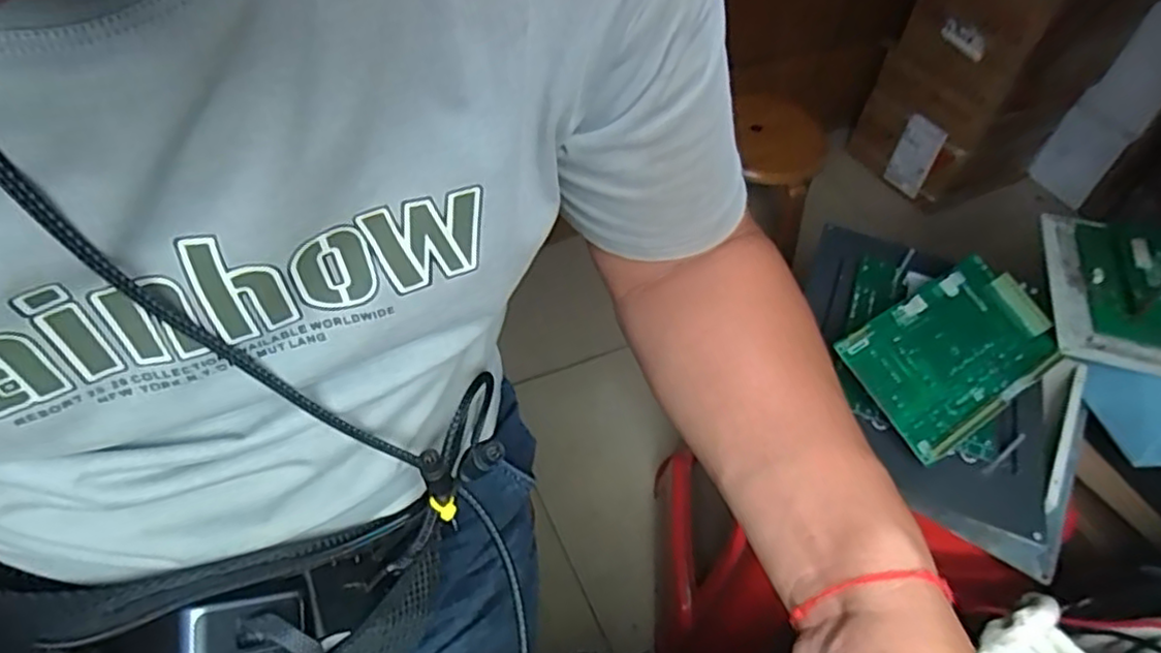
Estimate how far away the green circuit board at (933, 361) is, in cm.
60.3
